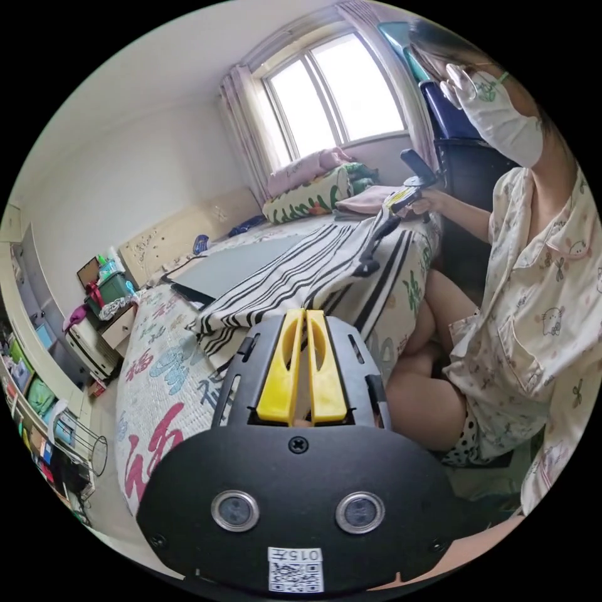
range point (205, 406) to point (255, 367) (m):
0.207
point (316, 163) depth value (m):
1.078
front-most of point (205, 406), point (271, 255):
point (205, 406)
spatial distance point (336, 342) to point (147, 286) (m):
2.129
